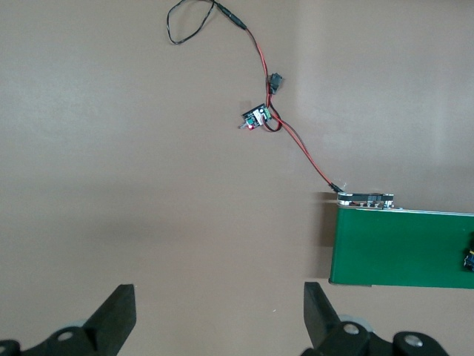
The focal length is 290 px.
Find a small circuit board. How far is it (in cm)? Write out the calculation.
Position in the image: (254, 118)
Opposite edges: (240, 125), (269, 111)
Size in pixels = √((269 - 240)² + (125 - 111)²) = 32 px
Physical size ≈ 6.3 cm
Depth = focal length × physical size / size in pixels = 290 × 6.3 / 32 = 57.1 cm
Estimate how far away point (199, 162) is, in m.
0.583
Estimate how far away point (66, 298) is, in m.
0.610
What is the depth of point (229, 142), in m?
0.580
